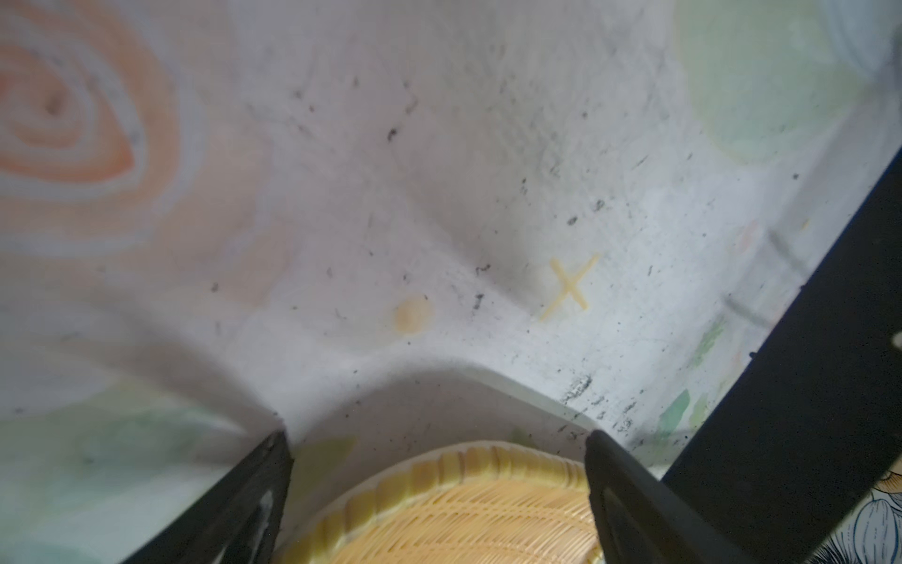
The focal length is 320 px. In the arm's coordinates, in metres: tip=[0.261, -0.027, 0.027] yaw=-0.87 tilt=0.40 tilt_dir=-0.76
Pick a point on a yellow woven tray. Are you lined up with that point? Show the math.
Yellow woven tray: at (484, 502)
Spot straight below the gripper: (414, 402)
Gap right in the picture: about 0.023 m
Gap up in the picture: about -0.044 m
Picture right, in the arm's axes = (cos(yaw), sin(yaw)) = (cos(-0.87), sin(-0.87)) = (0.645, -0.764)
Picture up, in the arm's axes = (-sin(yaw), cos(yaw)) = (0.764, 0.645)
Move = gap right * picture right + gap up * picture up = 0.023 * (0.645, -0.764) + (-0.044) * (0.764, 0.645) = (-0.019, -0.046) m
Target = tip + move = (0.261, -0.027) + (-0.019, -0.046) = (0.242, -0.073) m
Distance to move = sqrt((-0.019)^2 + (-0.046)^2) = 0.050 m
Lined up (within 0.02 m)? 0.050 >= 0.02, so no
